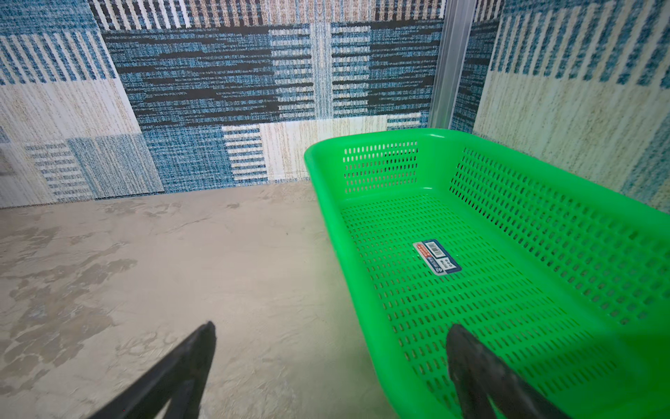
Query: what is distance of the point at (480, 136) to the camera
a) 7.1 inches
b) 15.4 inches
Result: b
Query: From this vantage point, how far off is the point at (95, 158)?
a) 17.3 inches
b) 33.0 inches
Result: a
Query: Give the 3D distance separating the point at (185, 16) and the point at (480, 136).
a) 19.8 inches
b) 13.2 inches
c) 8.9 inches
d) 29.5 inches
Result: a
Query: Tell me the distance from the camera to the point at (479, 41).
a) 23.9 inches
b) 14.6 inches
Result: b
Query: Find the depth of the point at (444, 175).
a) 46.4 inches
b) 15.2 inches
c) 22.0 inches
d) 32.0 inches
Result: b
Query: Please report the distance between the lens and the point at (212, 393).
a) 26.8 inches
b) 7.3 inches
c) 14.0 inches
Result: b
